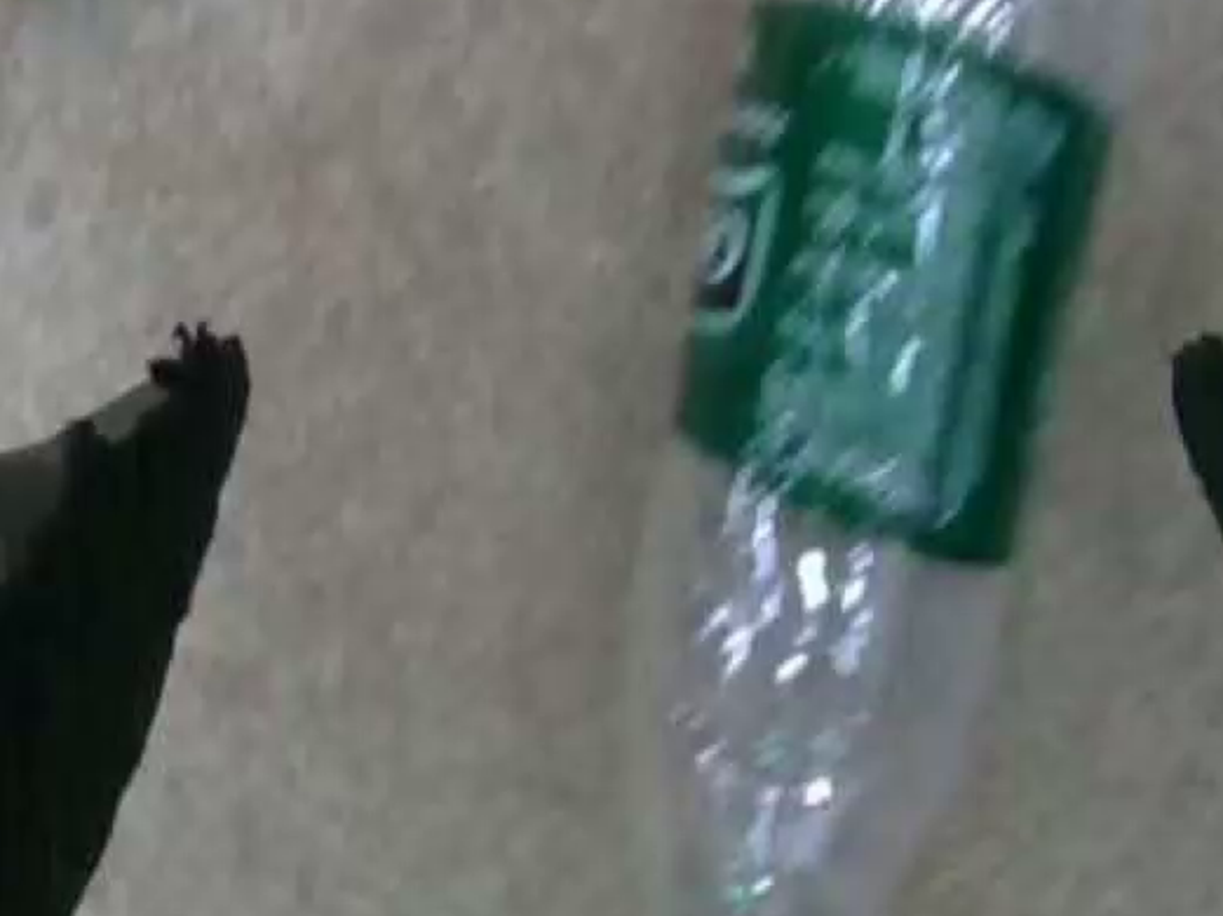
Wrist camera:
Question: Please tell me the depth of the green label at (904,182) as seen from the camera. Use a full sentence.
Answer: The range from the camera to the green label at (904,182) is 16.2 centimeters.

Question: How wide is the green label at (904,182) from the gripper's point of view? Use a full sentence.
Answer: The breadth of the green label at (904,182) is about 5.4 centimeters.

